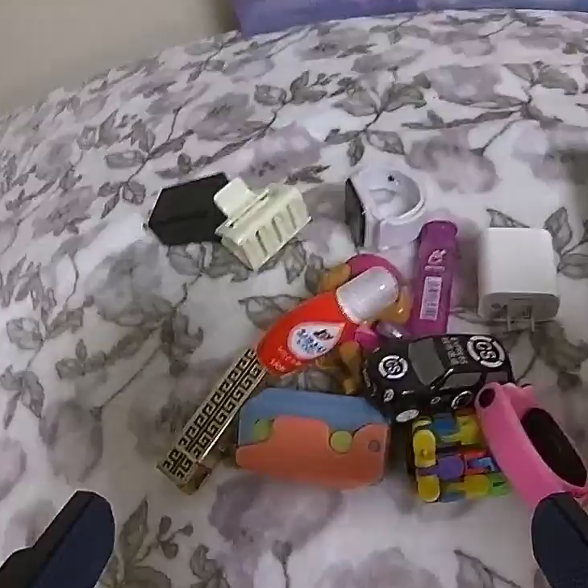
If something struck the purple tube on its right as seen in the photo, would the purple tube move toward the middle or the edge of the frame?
The middle.
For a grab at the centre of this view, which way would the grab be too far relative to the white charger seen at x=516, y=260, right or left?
Left.
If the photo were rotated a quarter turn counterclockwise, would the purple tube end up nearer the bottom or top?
Top.
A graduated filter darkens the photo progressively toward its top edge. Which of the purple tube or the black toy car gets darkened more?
The purple tube.
